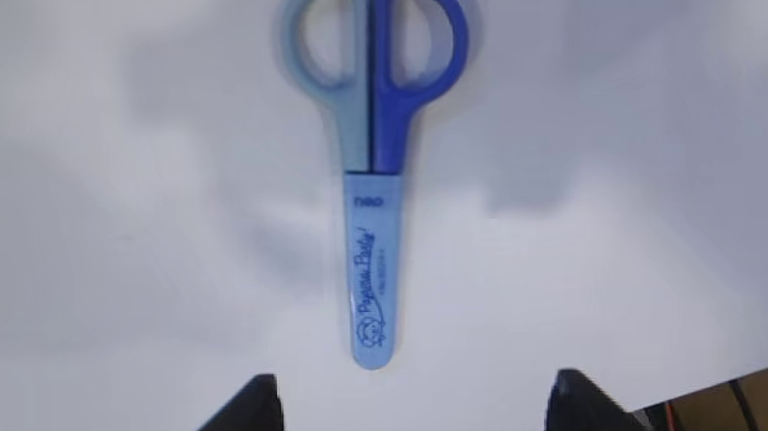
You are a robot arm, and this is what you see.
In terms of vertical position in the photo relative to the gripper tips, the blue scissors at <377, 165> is further up.
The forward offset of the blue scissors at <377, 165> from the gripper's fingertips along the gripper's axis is 8.3 cm.
